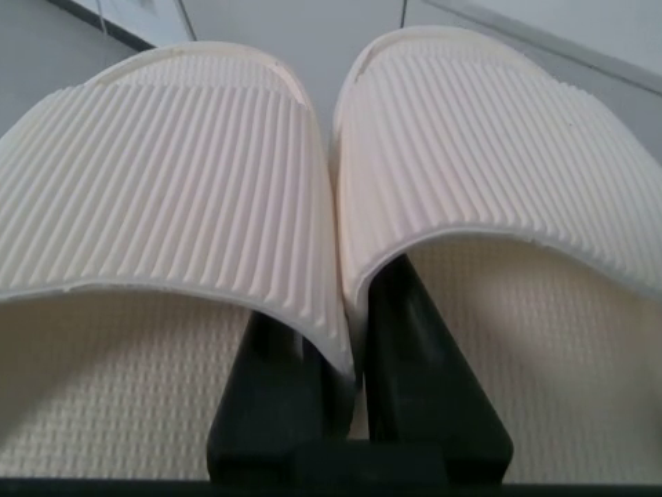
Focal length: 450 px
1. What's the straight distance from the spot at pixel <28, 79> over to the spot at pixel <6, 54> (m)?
about 0.15 m
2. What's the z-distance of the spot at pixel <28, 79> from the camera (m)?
about 1.38 m
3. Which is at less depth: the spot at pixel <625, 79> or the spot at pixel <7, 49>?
the spot at pixel <625, 79>
